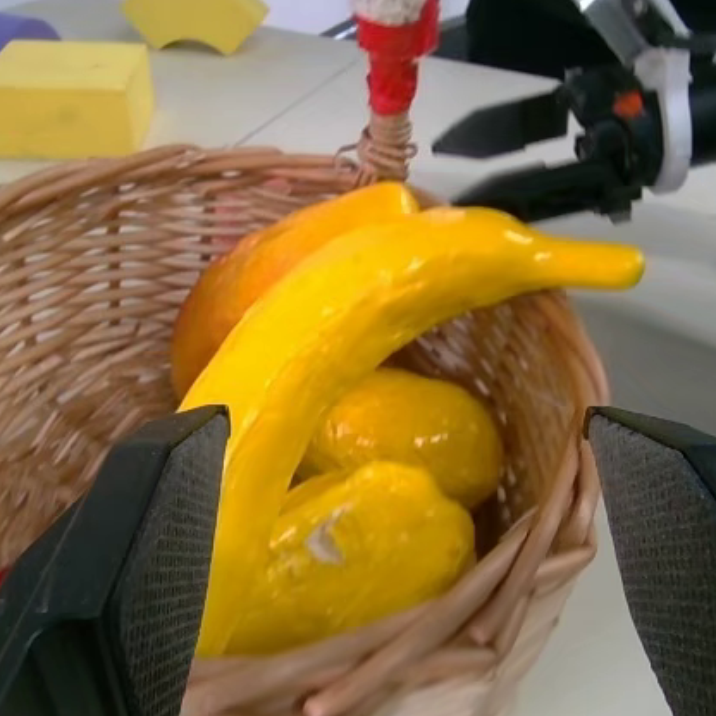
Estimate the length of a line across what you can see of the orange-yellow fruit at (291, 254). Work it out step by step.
Physical size ≈ 9.6 cm
Endpoints: (173, 348), (382, 183)
Size in pixels = √((382 - 173)² + (348 - 183)²) = 266 px
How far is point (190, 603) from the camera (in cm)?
8.6
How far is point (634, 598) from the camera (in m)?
0.093
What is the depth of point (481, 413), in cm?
22.7
